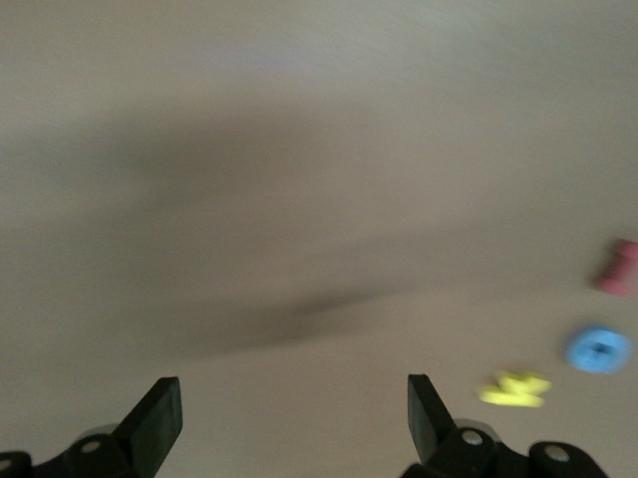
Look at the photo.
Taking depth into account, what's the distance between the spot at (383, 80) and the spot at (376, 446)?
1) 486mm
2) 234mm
2

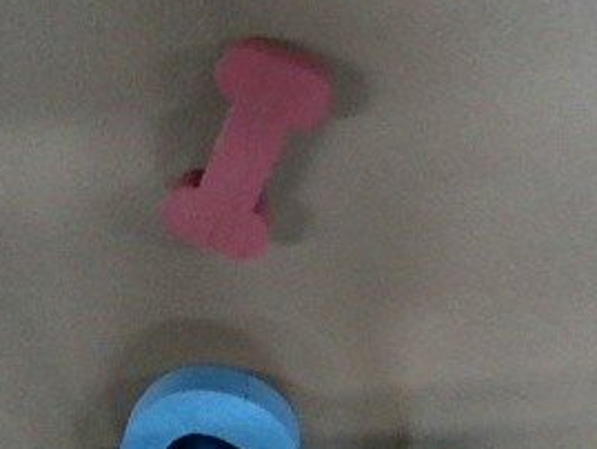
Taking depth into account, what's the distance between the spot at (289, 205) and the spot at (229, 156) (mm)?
15mm.

